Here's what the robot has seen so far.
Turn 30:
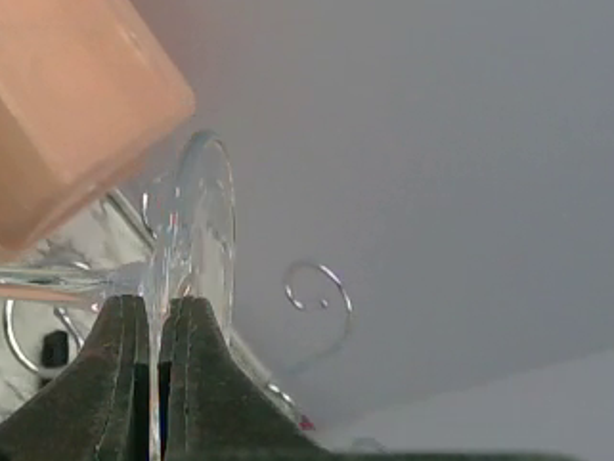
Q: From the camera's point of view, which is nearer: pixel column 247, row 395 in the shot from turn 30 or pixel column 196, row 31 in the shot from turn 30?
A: Should be pixel column 247, row 395 in the shot from turn 30.
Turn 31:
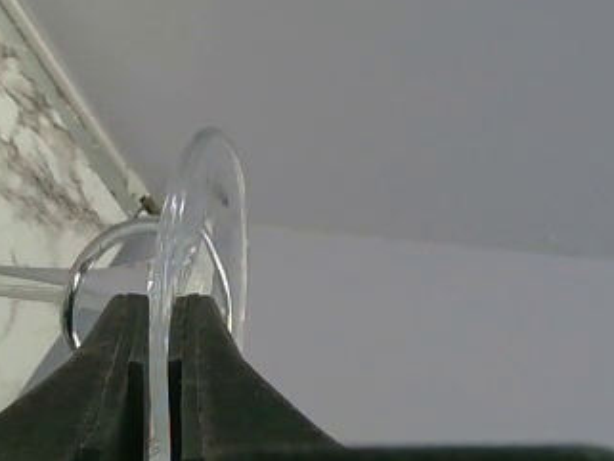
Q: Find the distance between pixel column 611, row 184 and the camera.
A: I'd estimate 0.453 m.
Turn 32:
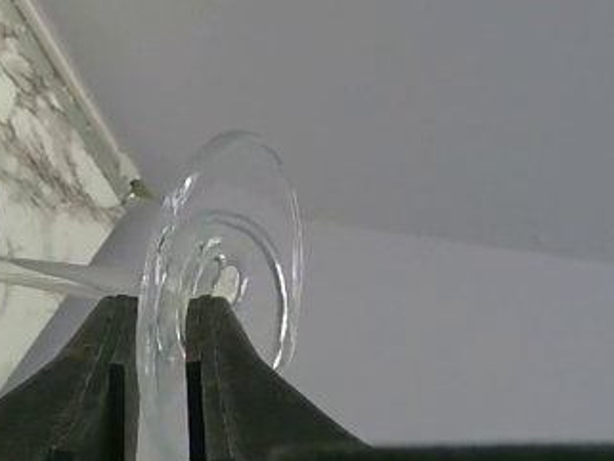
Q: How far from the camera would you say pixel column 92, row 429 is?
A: Roughly 0.082 m from the viewpoint.
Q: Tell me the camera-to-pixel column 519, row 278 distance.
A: Its depth is about 0.524 m.
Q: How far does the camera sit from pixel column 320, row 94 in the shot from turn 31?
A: The camera is 0.489 m from pixel column 320, row 94 in the shot from turn 31.
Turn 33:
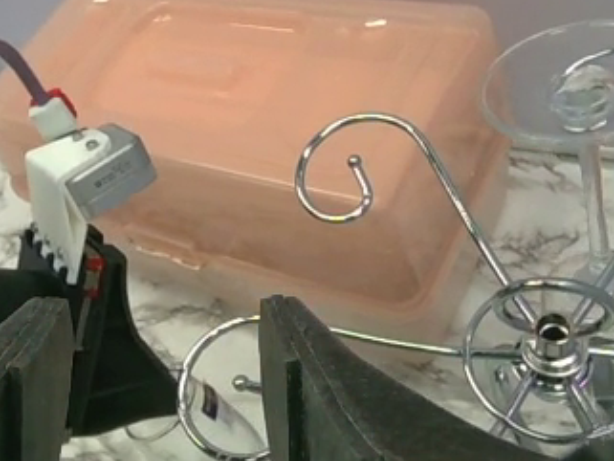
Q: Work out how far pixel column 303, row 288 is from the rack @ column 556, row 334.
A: ~0.311 m
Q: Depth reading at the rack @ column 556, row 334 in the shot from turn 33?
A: I'd estimate 0.249 m.
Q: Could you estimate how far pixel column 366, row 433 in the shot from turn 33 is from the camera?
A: Somewhere near 0.081 m.
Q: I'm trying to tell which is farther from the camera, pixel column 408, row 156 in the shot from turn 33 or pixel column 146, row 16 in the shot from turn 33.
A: Pixel column 146, row 16 in the shot from turn 33 is further away.
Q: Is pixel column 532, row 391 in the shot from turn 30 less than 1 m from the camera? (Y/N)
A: Y
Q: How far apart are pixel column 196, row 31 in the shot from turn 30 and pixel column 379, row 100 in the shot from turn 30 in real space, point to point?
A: Somewhere around 0.181 m.
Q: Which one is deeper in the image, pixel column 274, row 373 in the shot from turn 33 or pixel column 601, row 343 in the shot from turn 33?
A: Pixel column 601, row 343 in the shot from turn 33.
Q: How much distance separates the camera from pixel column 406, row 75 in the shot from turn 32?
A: Roughly 0.457 m.
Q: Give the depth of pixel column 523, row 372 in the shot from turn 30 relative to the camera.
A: About 0.774 m.
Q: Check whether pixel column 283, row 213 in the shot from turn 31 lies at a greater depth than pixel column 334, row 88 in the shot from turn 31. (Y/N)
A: Y
